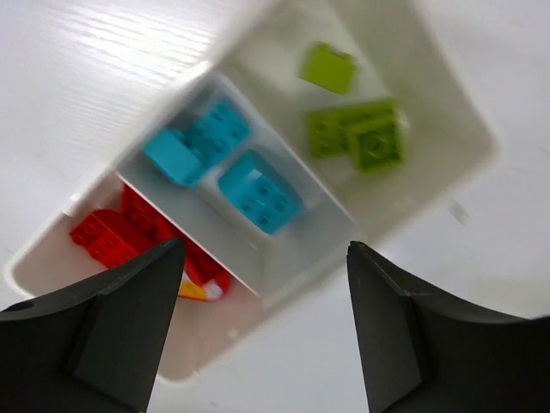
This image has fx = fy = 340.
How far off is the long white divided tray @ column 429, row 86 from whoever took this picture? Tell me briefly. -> The long white divided tray @ column 429, row 86 sits about 7.8 inches away.
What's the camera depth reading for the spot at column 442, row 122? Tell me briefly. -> 8.3 inches, roughly.
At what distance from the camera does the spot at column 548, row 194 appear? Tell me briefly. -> Close to 11.8 inches.
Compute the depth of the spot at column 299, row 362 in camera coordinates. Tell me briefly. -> 14.6 inches from the camera.
